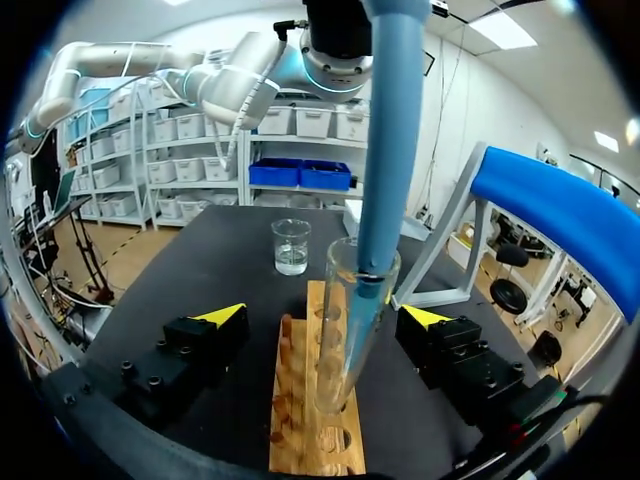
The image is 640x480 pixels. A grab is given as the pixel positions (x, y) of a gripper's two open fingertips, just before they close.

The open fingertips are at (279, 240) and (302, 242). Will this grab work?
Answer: No

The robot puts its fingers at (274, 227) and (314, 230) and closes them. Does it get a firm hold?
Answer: No

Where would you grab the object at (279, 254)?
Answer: [[266, 241], [315, 242]]

